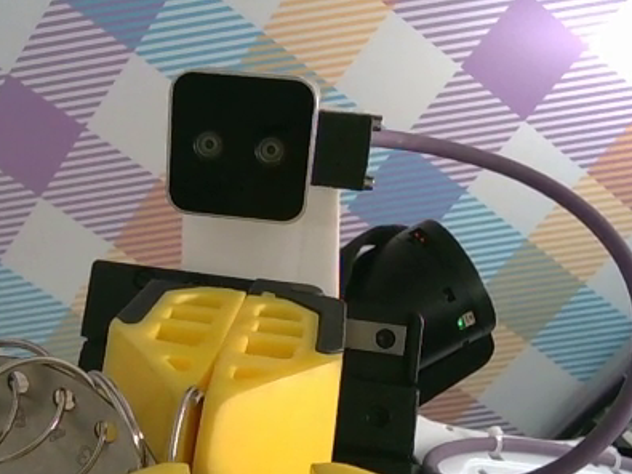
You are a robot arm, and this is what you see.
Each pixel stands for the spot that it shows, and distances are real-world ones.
Input: Let me check the distance from pixel x=7, y=7 to pixel x=84, y=465.
Output: Approximately 0.582 m.
Input: Let me check the distance from pixel x=132, y=232 to pixel x=212, y=98.
Output: Approximately 0.498 m.
Input: Let me check the distance from pixel x=204, y=468 to pixel x=612, y=148.
Output: Approximately 0.671 m.
Input: Distance of pixel x=612, y=148 from camera < 0.29 m? (Y/N)
Output: N
